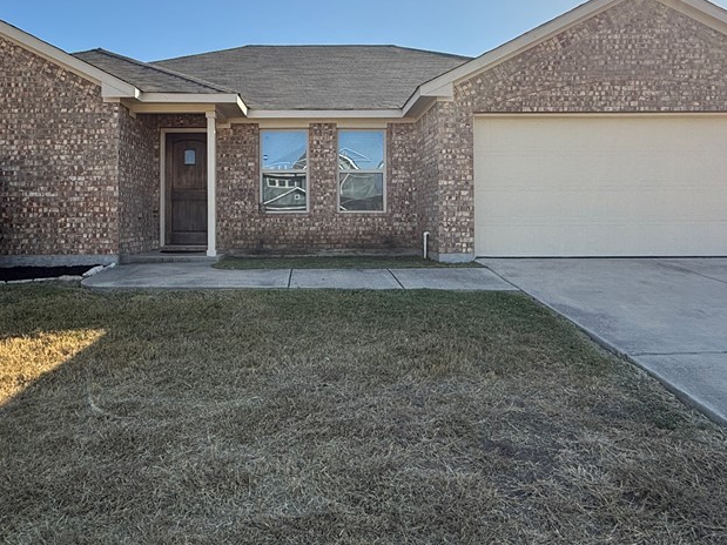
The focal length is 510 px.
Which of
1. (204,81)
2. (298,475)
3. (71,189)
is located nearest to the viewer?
(298,475)

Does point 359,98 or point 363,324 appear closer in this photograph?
point 363,324

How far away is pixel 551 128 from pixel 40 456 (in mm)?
8959

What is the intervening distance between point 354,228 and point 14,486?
893 cm

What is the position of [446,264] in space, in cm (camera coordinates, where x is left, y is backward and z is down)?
(-137, -891, -18)

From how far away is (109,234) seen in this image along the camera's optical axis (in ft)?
27.9

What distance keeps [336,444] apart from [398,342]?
1.83m

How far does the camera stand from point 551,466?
106 inches

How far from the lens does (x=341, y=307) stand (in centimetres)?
568

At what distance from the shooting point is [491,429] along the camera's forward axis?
3.04 meters

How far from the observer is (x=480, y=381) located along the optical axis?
3.73 metres

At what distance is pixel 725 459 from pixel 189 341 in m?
3.68

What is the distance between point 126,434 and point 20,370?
157 centimetres

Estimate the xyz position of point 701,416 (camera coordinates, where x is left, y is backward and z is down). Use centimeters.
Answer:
(-194, -330, 81)

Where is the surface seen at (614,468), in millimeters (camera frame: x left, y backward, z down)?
(-1172, -2684, 903)

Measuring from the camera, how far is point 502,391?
3559 mm

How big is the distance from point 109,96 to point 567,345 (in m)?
7.83

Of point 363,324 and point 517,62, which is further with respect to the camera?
point 517,62

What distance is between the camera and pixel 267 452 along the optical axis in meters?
2.68

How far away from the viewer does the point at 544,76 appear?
885 centimetres

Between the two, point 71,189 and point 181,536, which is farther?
point 71,189

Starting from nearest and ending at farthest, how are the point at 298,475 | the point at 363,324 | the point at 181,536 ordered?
the point at 181,536, the point at 298,475, the point at 363,324

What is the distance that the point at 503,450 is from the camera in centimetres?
283
